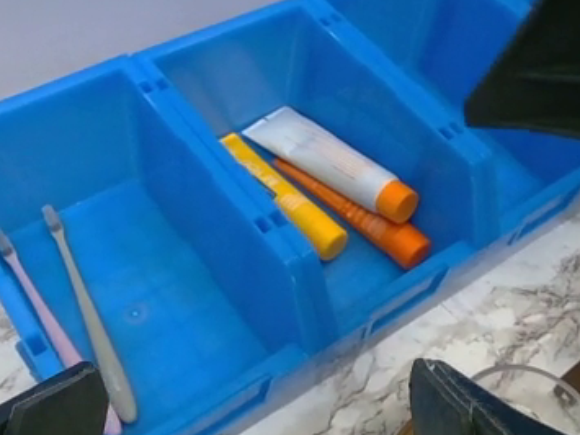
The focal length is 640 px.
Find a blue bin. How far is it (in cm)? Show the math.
Pixel: (224, 314)
Opposite edges: (235, 20), (404, 319)
Size in pixels = sqrt((404 - 235)^2 + (319 - 20)^2) = 343 px
Actual size: about 25.0 cm
Distance = focal length * actual size / size in pixels = 640 * 25.0 / 343 = 46.6 cm
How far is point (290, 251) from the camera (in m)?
0.37
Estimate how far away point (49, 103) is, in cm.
41.7
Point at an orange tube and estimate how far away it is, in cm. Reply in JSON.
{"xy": [399, 241], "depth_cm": 48.6}
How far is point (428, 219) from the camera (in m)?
0.48
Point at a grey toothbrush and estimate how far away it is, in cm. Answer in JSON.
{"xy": [120, 391], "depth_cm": 41.8}
